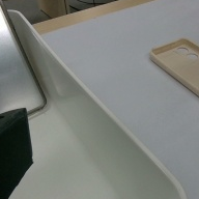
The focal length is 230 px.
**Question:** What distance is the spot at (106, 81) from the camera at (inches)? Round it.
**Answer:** 12 inches

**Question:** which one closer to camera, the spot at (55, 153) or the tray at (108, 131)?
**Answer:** the tray at (108, 131)

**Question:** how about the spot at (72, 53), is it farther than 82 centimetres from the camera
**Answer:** no

